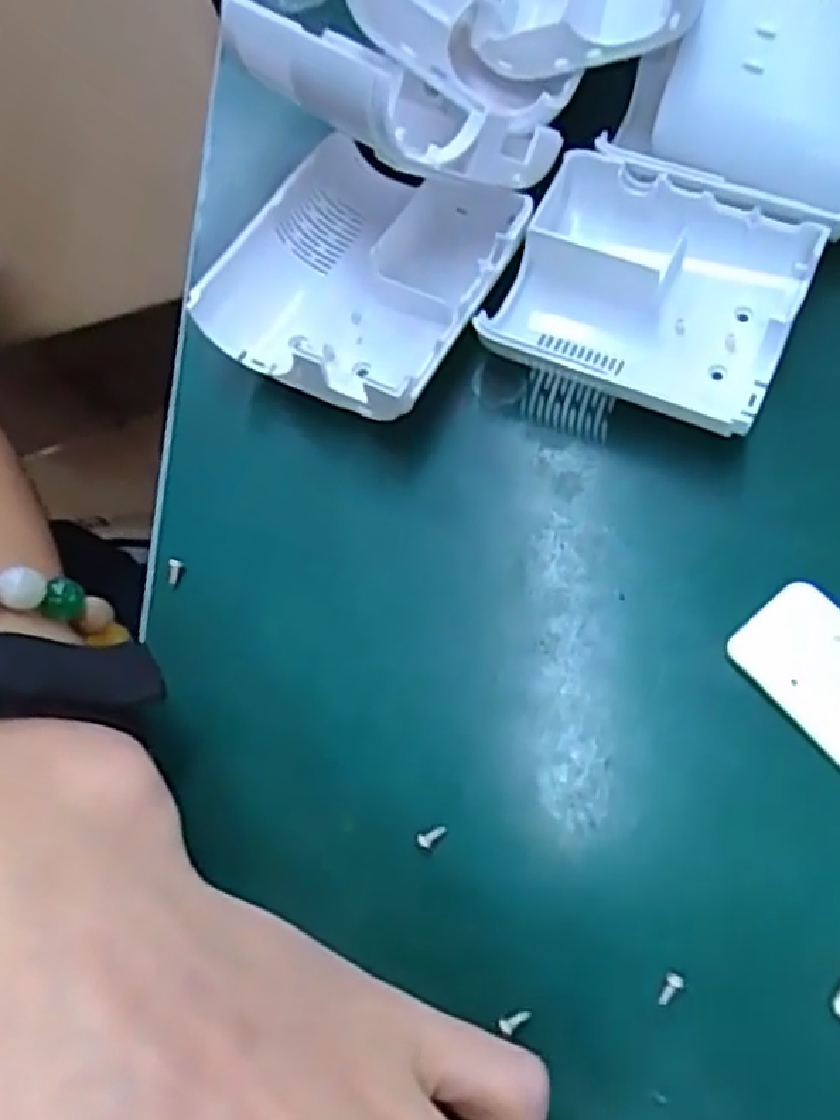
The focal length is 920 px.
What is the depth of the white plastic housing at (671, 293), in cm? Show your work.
Endpoints: (524, 239), (790, 334)
Actual size ≈ 8.0 cm
Apparent size = √((790 - 524)² + (334 - 239)²) = 282 px
Distance = focal length · actual size / apparent size = 920 · 8.0 / 282 = 26.1 cm
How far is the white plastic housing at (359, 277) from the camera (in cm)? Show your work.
Endpoints: (490, 187), (339, 408)
Actual size ≈ 7.7 cm
Apparent size = √((490 - 339)² + (408 - 187)²) = 268 px
Distance = focal length · actual size / apparent size = 920 · 7.7 / 268 = 26.4 cm
